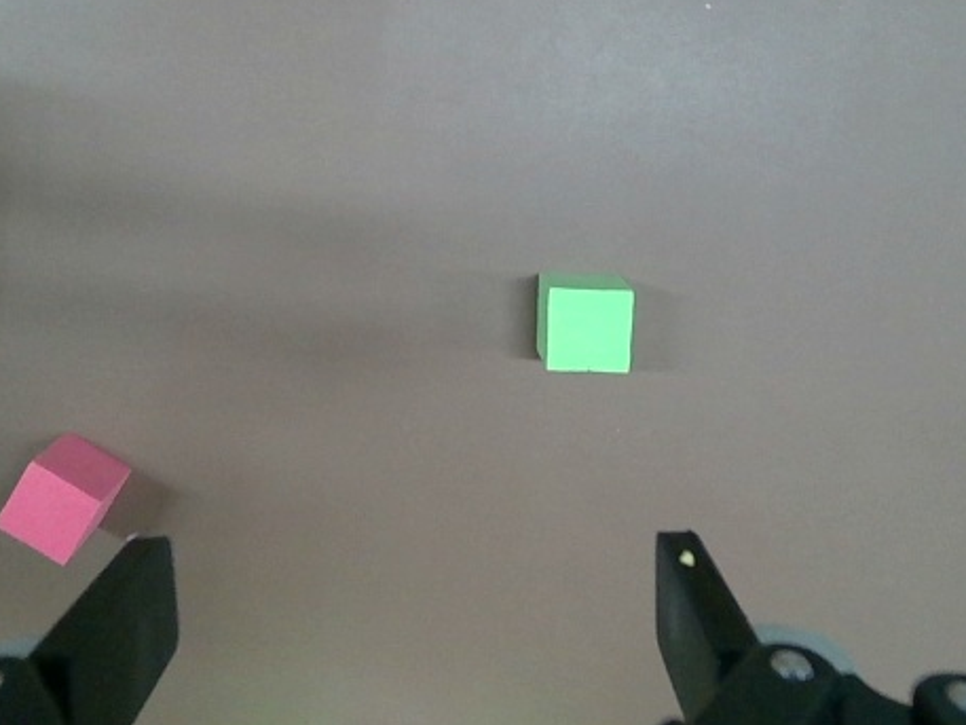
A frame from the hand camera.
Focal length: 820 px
1. distance from fingertips to the green cube?
[A] 0.786 m [B] 0.414 m
B
